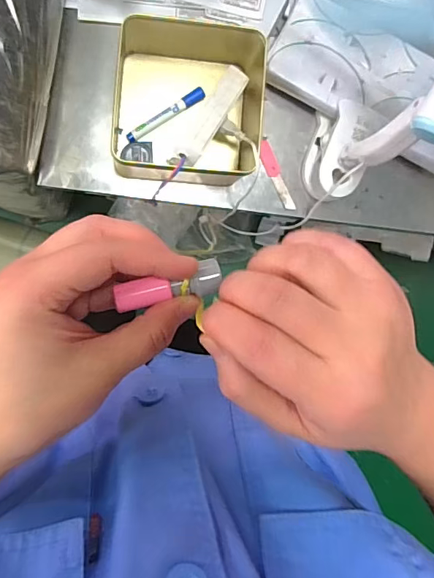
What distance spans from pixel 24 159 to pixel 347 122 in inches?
17.52

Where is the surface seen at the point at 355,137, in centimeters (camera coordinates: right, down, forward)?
(19.2, -21.8, 64.9)

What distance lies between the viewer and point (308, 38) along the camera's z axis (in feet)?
2.128

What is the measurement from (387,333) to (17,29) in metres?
0.537

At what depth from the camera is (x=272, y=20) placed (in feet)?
2.187

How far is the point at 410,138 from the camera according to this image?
51.9 centimetres

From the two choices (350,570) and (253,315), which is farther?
(350,570)

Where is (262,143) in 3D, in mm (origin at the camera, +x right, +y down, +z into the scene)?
(65, -222, 679)

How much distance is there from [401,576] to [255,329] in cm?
13.6

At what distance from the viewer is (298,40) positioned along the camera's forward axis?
64.4 centimetres

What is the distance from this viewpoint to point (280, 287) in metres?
0.195

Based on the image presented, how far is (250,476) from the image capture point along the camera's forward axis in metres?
0.284

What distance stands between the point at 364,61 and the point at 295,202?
228 millimetres

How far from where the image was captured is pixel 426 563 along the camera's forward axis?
0.788 ft

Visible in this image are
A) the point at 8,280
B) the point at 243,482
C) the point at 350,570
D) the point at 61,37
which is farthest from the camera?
the point at 61,37

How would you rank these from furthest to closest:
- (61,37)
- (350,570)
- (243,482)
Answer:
(61,37)
(243,482)
(350,570)

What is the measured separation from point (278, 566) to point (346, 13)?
2.323 feet

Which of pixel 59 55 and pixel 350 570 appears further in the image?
pixel 59 55

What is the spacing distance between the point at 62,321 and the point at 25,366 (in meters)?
0.025

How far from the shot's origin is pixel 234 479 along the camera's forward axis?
0.923 ft

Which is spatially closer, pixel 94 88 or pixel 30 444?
pixel 30 444

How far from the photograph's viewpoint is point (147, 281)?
23.6 centimetres

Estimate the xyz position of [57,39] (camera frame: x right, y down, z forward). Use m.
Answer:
(-0.223, -0.349, 0.597)
